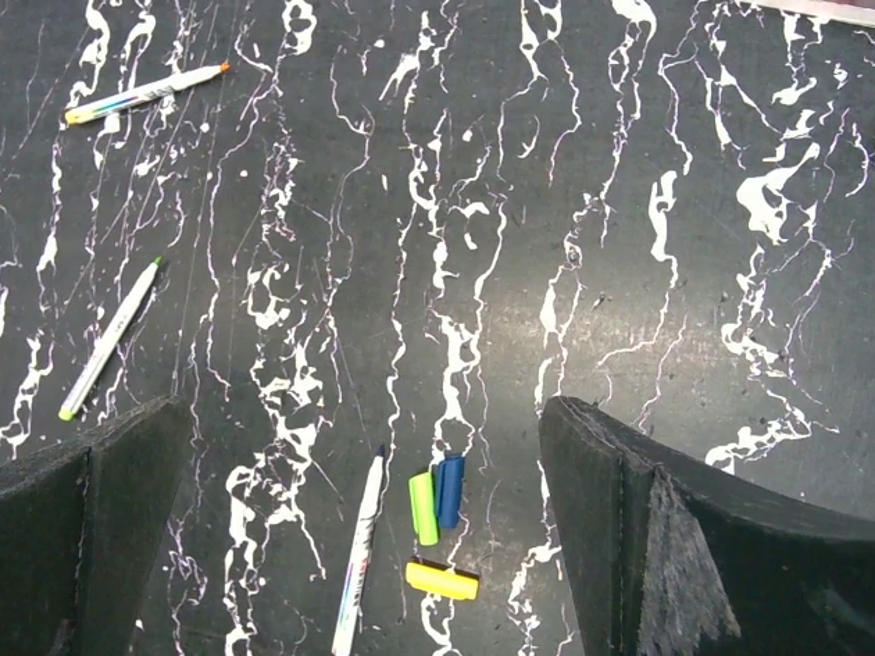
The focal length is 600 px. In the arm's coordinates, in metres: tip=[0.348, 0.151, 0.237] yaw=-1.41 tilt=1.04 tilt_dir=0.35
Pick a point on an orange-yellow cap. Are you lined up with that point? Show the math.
Orange-yellow cap: pixel (442, 580)
Spot straight below the gripper: (482, 415)
Error right in the picture ≈ -0.023 m
Error up in the picture ≈ -0.094 m
Picture right, in the arm's axes = (cos(yaw), sin(yaw)) = (cos(-1.41), sin(-1.41)) = (0.160, -0.987)
Picture up, in the arm's axes = (-sin(yaw), cos(yaw)) = (0.987, 0.160)
Move = error right * picture right + error up * picture up = -0.023 * (0.160, -0.987) + (-0.094) * (0.987, 0.160) = (-0.096, 0.008) m
Goal = tip + move = (0.348, 0.151) + (-0.096, 0.008) = (0.252, 0.159) m
Distance to move = sqrt((-0.096)^2 + 0.008^2) = 0.096 m
Lined up (within 0.02 m)? 0.096 >= 0.02, so no
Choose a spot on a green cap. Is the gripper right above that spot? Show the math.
Green cap: pixel (422, 507)
Spot straight below the gripper: (482, 415)
Error right in the picture ≈ -0.035 m
Error up in the picture ≈ -0.054 m
Picture right, in the arm's axes = (cos(yaw), sin(yaw)) = (cos(-1.41), sin(-1.41)) = (0.160, -0.987)
Picture up, in the arm's axes = (-sin(yaw), cos(yaw)) = (0.987, 0.160)
Move = error right * picture right + error up * picture up = -0.035 * (0.160, -0.987) + (-0.054) * (0.987, 0.160) = (-0.059, 0.026) m
Goal = tip + move = (0.348, 0.151) + (-0.059, 0.026) = (0.289, 0.177) m
Distance to move = sqrt((-0.059)^2 + 0.026^2) = 0.064 m
Lined up (within 0.02 m)? 0.064 >= 0.02, so no
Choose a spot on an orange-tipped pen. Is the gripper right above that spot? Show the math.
Orange-tipped pen: pixel (145, 92)
Spot straight below the gripper: (482, 415)
Error right in the picture ≈ -0.235 m
Error up in the picture ≈ 0.233 m
Picture right, in the arm's axes = (cos(yaw), sin(yaw)) = (cos(-1.41), sin(-1.41)) = (0.160, -0.987)
Picture up, in the arm's axes = (-sin(yaw), cos(yaw)) = (0.987, 0.160)
Move = error right * picture right + error up * picture up = -0.235 * (0.160, -0.987) + 0.233 * (0.987, 0.160) = (0.192, 0.269) m
Goal = tip + move = (0.348, 0.151) + (0.192, 0.269) = (0.540, 0.420) m
Distance to move = sqrt(0.192^2 + 0.269^2) = 0.330 m
Lined up (within 0.02 m)? 0.330 >= 0.02, so no
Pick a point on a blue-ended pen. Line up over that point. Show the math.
Blue-ended pen: pixel (359, 553)
Spot straight below the gripper: (482, 415)
Error right in the picture ≈ -0.074 m
Error up in the picture ≈ -0.082 m
Picture right, in the arm's axes = (cos(yaw), sin(yaw)) = (cos(-1.41), sin(-1.41)) = (0.160, -0.987)
Picture up, in the arm's axes = (-sin(yaw), cos(yaw)) = (0.987, 0.160)
Move = error right * picture right + error up * picture up = -0.074 * (0.160, -0.987) + (-0.082) * (0.987, 0.160) = (-0.093, 0.060) m
Goal = tip + move = (0.348, 0.151) + (-0.093, 0.060) = (0.255, 0.211) m
Distance to move = sqrt((-0.093)^2 + 0.060^2) = 0.111 m
Lined up before moving (within 0.02 m)? 0.111 >= 0.02, so no
